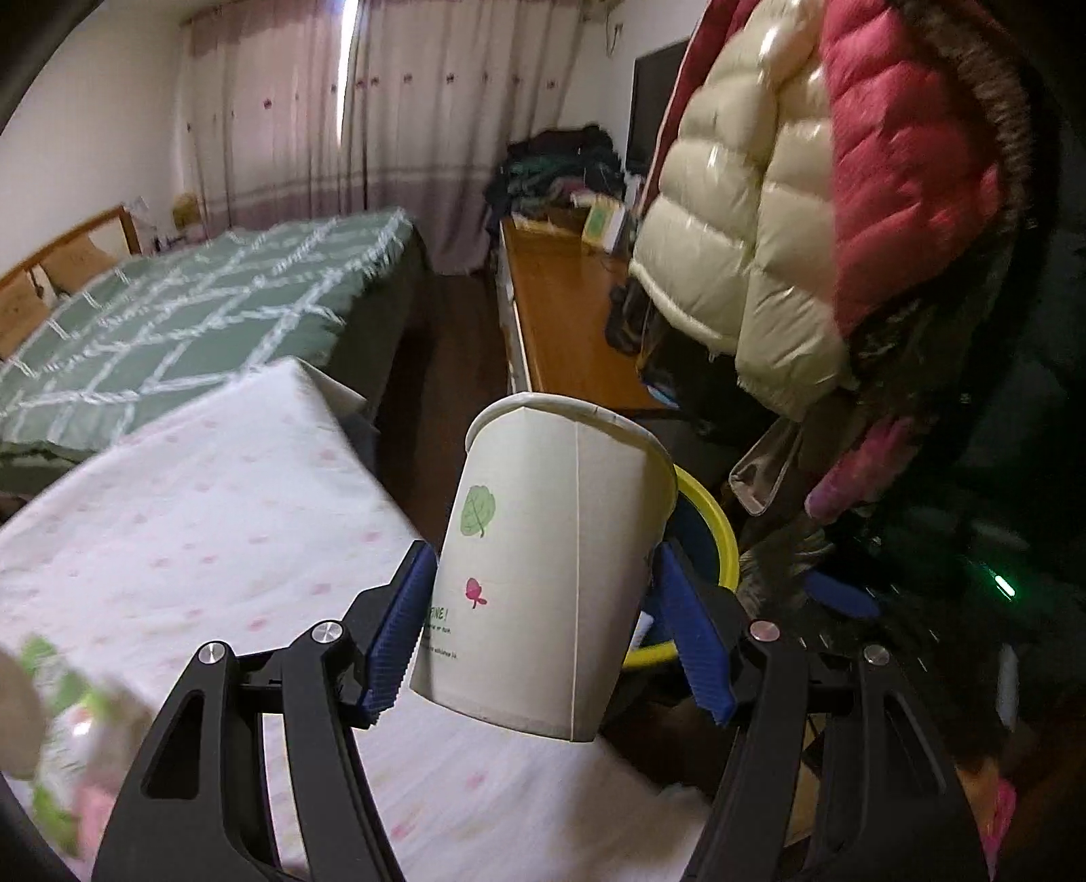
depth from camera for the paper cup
0.092 meters
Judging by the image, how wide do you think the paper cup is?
0.055 meters
